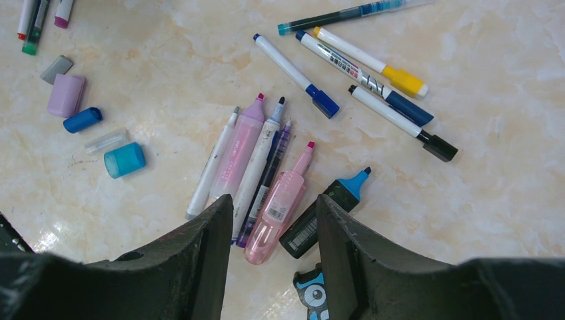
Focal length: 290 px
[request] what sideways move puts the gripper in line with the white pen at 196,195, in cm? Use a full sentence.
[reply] Seen from the wrist camera, the white pen at 196,195 is offset from the fingertips by 7.3 cm to the left.
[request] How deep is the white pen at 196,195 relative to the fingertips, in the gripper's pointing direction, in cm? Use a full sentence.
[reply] Along the tool axis, the white pen at 196,195 sits beyond the tool tip by 6.4 cm.
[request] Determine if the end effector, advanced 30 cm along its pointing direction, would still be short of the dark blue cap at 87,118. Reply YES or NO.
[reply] NO
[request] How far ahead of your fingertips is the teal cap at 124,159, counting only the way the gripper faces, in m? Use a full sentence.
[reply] The gripper's remaining advance to be level with the teal cap at 124,159 is 0.092 m.
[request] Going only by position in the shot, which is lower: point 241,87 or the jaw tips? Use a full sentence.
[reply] The jaw tips are lower in the shot.
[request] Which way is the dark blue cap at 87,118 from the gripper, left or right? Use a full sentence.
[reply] Measured against the claw, the dark blue cap at 87,118 lies left.
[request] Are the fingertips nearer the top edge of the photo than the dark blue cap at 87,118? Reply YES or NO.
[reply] NO.
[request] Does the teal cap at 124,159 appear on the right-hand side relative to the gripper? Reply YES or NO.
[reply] NO
